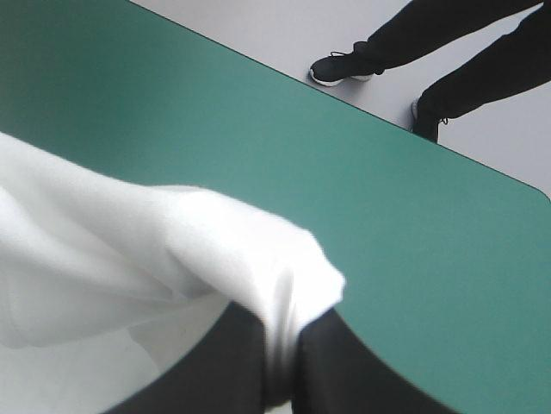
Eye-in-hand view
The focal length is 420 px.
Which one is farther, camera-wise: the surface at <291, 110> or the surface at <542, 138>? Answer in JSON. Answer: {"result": "surface at <542, 138>"}
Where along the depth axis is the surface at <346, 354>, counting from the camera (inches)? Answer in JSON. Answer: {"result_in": 3.0}
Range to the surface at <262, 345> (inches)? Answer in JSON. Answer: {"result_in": 3.2}
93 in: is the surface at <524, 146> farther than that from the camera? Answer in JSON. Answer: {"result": false}
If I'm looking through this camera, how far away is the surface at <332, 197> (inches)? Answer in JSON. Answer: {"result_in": 19.0}
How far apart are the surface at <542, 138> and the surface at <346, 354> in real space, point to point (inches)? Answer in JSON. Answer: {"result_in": 69.0}
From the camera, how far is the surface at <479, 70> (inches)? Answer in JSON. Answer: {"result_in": 40.8}
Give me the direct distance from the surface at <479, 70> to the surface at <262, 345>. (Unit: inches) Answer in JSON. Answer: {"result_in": 44.1}
